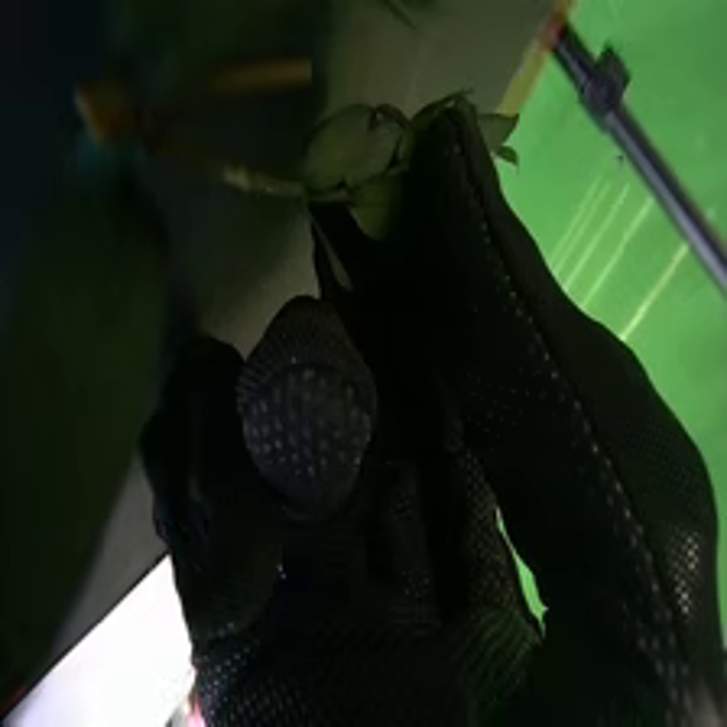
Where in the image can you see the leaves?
(348, 150)

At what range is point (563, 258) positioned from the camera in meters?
1.152

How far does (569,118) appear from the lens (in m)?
1.068

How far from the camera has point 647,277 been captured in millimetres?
1060

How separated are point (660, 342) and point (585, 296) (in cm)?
21.1

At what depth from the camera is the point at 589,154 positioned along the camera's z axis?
1065mm

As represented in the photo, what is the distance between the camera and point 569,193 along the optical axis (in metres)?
1.110

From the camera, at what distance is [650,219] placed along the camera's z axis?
3.373 feet

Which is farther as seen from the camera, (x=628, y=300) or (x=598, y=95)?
(x=628, y=300)

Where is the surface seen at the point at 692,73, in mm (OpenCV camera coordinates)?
(815, -405, 911)

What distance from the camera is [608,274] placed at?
1.104 metres

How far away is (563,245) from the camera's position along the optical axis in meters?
1.146

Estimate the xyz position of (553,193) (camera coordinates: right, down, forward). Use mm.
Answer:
(578, -293, 1131)

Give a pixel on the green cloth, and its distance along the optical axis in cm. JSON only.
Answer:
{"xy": [598, 215], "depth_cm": 108.8}

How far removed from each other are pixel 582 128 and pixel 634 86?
129 millimetres

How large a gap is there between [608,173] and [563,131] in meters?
0.144

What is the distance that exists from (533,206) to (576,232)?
13.1 cm

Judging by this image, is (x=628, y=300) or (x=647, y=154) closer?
(x=647, y=154)
